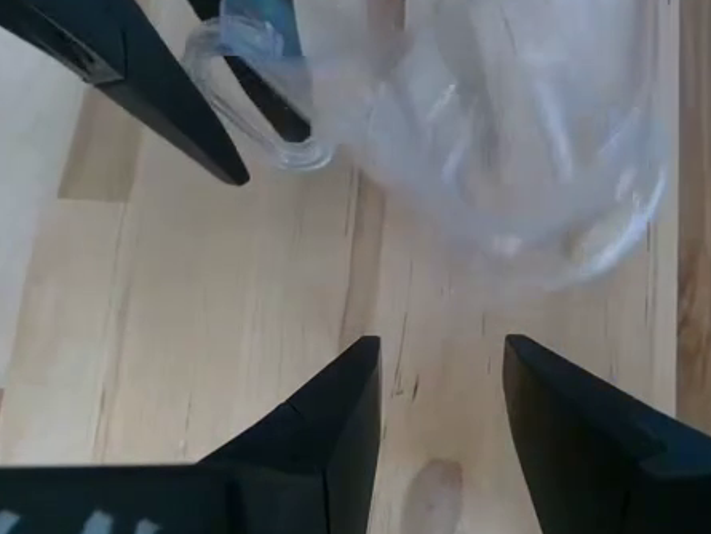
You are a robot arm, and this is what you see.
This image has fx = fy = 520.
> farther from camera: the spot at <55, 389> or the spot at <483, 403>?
the spot at <55, 389>
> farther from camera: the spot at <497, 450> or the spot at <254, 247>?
the spot at <254, 247>
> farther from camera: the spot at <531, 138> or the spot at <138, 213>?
the spot at <138, 213>
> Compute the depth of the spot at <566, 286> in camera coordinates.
147mm
